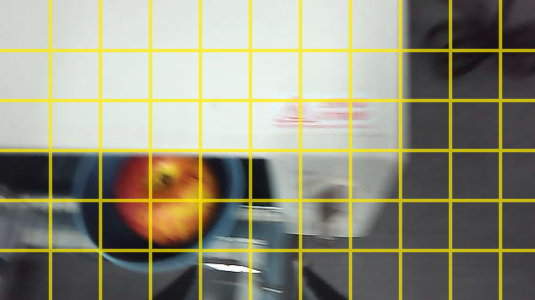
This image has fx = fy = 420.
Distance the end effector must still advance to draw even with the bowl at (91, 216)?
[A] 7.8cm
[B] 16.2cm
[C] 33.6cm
[B]
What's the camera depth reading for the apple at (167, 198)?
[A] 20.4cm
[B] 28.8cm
[B]
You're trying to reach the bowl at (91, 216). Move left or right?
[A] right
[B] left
[B]
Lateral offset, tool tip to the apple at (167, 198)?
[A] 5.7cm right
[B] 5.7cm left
[B]
